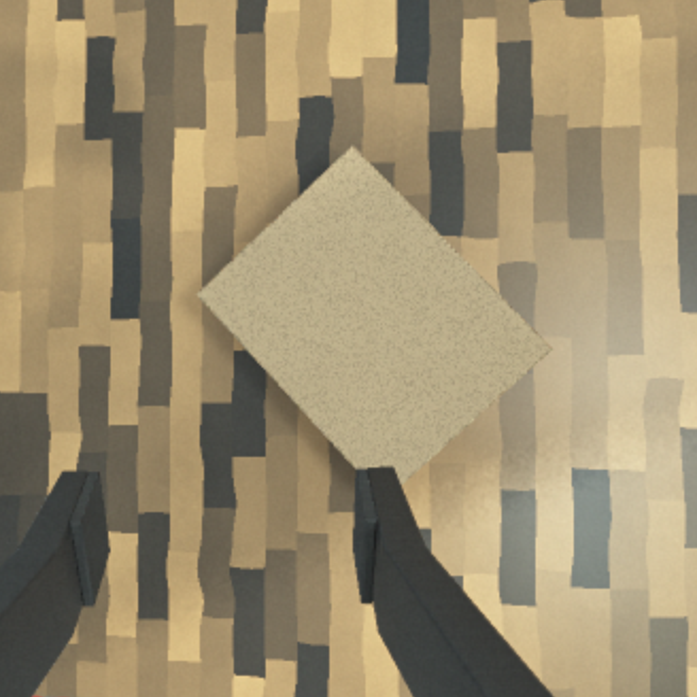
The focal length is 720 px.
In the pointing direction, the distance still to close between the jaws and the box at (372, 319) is 116 mm.
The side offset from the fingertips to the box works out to 46 mm right.
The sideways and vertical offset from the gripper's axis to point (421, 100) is 70 mm right and 62 mm up.
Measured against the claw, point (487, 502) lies right.
